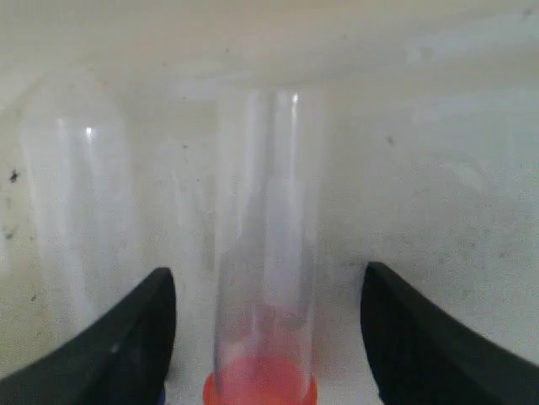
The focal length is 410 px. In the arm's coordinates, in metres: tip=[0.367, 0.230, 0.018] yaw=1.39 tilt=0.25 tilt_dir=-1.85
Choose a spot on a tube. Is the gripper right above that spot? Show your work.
Tube: pixel (265, 212)
Going straight down, the gripper lands at: (272, 281)
Gap right in the picture ≈ -0.003 m
Gap up in the picture ≈ 0.022 m
Picture right, in the arm's axes = (cos(yaw), sin(yaw)) = (cos(1.39), sin(1.39)) = (0.180, 0.984)
Picture up, in the arm's axes = (-sin(yaw), cos(yaw)) = (-0.984, 0.180)
Move = gap right · picture right + gap up · picture up = -0.003 · (0.180, 0.984) + 0.022 · (-0.984, 0.180) = (-0.022, 0.001) m
Target = tip + move = (0.367, 0.230) + (-0.022, 0.001) = (0.345, 0.231) m
Distance to move = √((-0.022)² + 0.001²) = 0.022 m
Lined up (within 0.02 m)? 0.022 ≥ 0.02, so no
